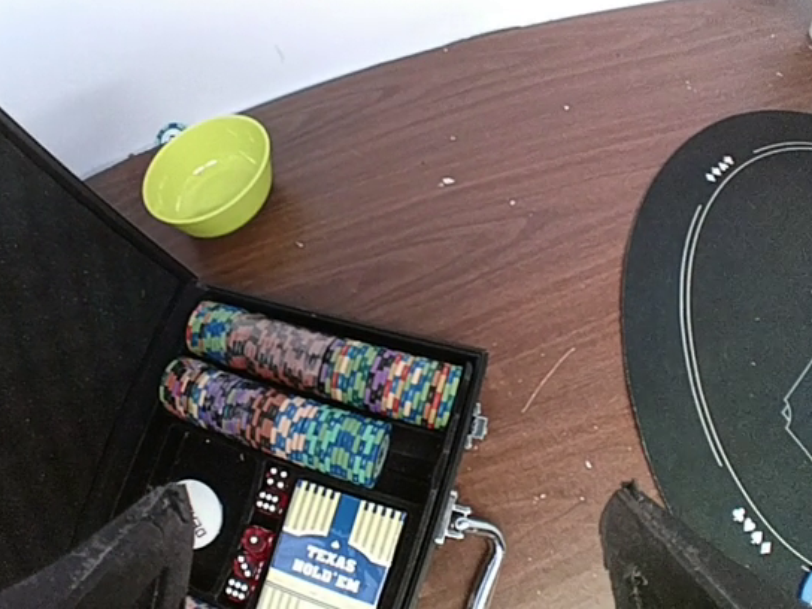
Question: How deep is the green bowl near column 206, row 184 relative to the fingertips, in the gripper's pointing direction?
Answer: 13.3 in

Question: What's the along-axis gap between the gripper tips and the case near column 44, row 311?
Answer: 6.0 in

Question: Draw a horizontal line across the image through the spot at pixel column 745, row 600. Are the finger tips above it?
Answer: Yes

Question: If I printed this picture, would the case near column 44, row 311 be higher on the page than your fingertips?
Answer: Yes

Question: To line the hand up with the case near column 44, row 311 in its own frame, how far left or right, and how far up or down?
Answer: Left: 8.4 in, then down: 1.8 in

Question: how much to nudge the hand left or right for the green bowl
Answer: Left: 6.6 in

